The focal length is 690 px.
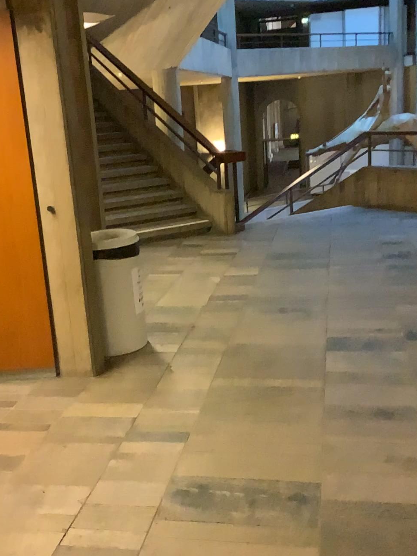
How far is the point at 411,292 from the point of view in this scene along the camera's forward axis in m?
4.95

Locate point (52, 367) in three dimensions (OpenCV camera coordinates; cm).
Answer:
(-90, 52, 396)

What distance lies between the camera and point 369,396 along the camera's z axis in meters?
3.43

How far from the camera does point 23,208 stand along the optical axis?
3738mm

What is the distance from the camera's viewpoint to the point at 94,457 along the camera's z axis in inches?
118

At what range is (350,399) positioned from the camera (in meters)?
3.41

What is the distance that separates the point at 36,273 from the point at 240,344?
1.31 metres

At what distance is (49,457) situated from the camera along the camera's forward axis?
9.95 ft

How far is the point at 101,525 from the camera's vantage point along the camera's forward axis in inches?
99.2

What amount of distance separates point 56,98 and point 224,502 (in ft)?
7.24

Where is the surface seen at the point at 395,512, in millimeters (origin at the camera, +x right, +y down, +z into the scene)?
(663, 833, 2486)

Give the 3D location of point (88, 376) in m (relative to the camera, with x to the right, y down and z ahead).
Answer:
(-0.69, 0.57, 3.92)

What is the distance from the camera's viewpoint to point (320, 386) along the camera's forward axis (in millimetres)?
3584

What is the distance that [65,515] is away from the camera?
259 cm
